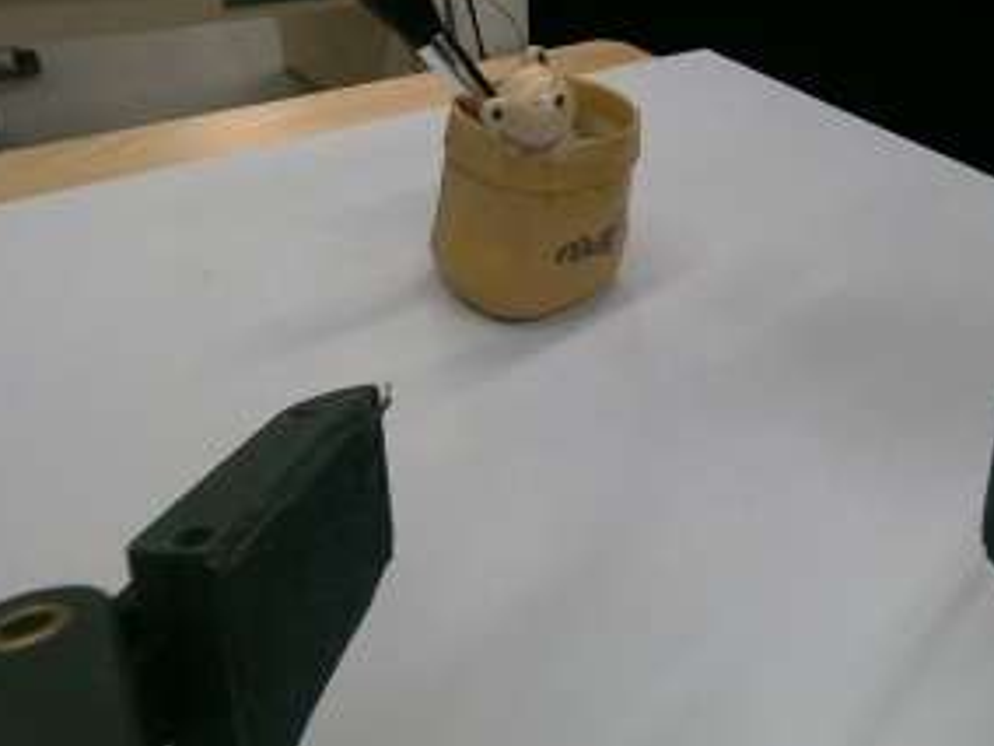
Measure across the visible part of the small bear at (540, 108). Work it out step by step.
Physical size ≈ 3.0 cm
Edges: (507, 150), (562, 82)
Apparent size = √((562 − 507)² + (150 − 82)²) = 87 px
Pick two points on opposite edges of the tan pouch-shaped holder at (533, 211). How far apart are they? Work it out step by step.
Physical size ≈ 7.6 cm
Edges: (442, 185), (629, 210)
Apparent size = √((629 − 442)² + (210 − 185)²) = 189 px
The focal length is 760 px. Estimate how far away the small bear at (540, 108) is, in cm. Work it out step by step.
Depth = focal length × physical size / apparent size = 760 × 3.0 / 87 = 26.2 cm
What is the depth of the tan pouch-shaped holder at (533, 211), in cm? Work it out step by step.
Depth = focal length × physical size / apparent size = 760 × 7.6 / 189 = 30.6 cm
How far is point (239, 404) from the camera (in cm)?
26.5
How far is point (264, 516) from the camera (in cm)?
6.8
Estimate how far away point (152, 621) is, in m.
0.06
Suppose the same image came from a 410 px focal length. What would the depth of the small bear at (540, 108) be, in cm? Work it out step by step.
Depth = focal length × physical size / apparent size = 410 × 3.0 / 87 = 14.1 cm
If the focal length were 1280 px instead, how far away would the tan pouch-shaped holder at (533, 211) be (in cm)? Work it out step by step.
Depth = focal length × physical size / apparent size = 1280 × 7.6 / 189 = 51.5 cm
